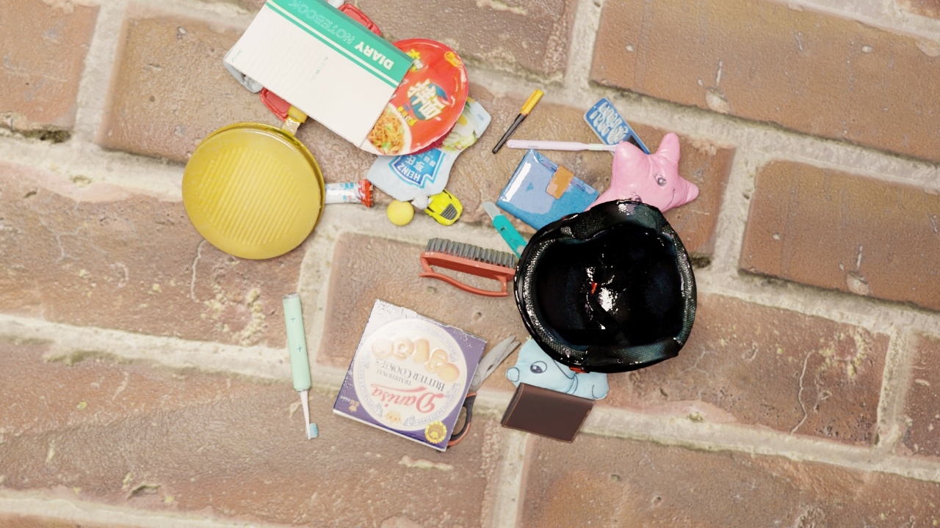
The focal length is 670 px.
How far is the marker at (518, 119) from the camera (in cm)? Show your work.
Edges: (540, 89), (492, 153)
Physical span across the line of sight ≈ 12.4 cm
Span in pixels = sqrt((540 - 492)^2 + (153 - 89)^2) = 80 px
Distance = focal length * physical span / span in pixels = 670 * 12.4 / 80 = 103.8 cm
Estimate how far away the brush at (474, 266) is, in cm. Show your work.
Edges: (420, 256), (514, 277)
Physical span across the line of sight ≈ 14.6 cm
Span in pixels = sqrt((514 - 420)^2 + (277 - 256)^2) = 96 px
Distance = focal length * physical span / span in pixels = 670 * 14.6 / 96 = 101.9 cm
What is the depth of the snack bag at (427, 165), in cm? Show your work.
Edges: (389, 195), (482, 106)
Physical span across the line of sight ≈ 19.4 cm
Span in pixels = sqrt((482 - 389)^2 + (195 - 106)^2) = 129 px
Distance = focal length * physical span / span in pixels = 670 * 19.4 / 129 = 100.8 cm
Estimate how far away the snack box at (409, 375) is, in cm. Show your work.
Edges: (431, 318), (388, 431)
Physical span across the line of sight ≈ 18.3 cm
Span in pixels = sqrt((431 - 388)^2 + (431 - 318)^2) = 121 px
Distance = focal length * physical span / span in pixels = 670 * 18.3 / 121 = 101.3 cm
